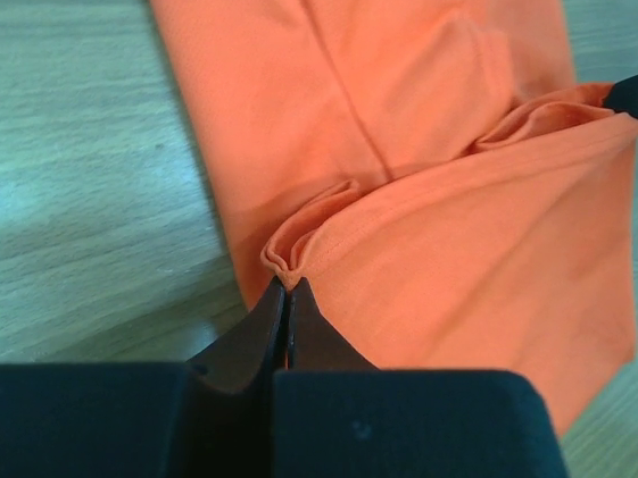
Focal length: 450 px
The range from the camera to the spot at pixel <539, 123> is 0.236 m.
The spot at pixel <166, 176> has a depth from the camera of 0.166 m.
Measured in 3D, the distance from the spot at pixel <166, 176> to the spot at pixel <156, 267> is 0.034 m.
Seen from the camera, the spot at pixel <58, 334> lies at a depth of 0.148 m.
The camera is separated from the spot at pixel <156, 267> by 0.164 m.
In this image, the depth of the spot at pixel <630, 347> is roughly 0.311 m.
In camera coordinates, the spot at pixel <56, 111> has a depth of 0.147 m.
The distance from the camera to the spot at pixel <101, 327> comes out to 0.155 m.
